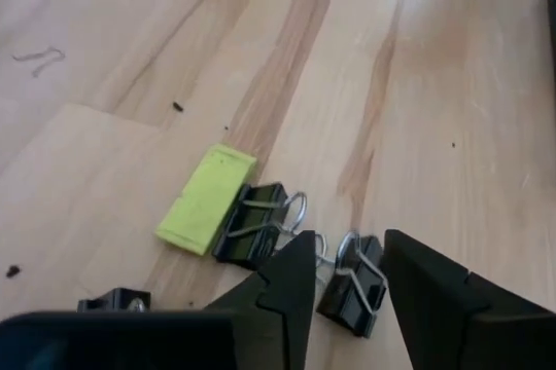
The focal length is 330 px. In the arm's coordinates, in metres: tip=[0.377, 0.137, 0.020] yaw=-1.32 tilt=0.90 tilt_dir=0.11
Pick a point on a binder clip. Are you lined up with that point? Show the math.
Binder clip: pixel (352, 286)
Going straight down, the gripper lands at: (331, 268)
Gap right in the picture: about 0.007 m
Gap up in the picture: about -0.007 m
Picture right, in the arm's axes = (cos(yaw), sin(yaw)) = (cos(-1.32), sin(-1.32)) = (0.248, -0.969)
Picture up, in the arm's axes = (-sin(yaw), cos(yaw)) = (0.969, 0.248)
Move = gap right * picture right + gap up * picture up = 0.007 * (0.248, -0.969) + (-0.007) * (0.969, 0.248) = (-0.005, -0.009) m
New position = tip + move = (0.377, 0.137) + (-0.005, -0.009) = (0.372, 0.128) m
Length of the move = sqrt((-0.005)^2 + (-0.009)^2) = 0.010 m
Lined up (within 0.02 m)? 0.010 < 0.02, so yes
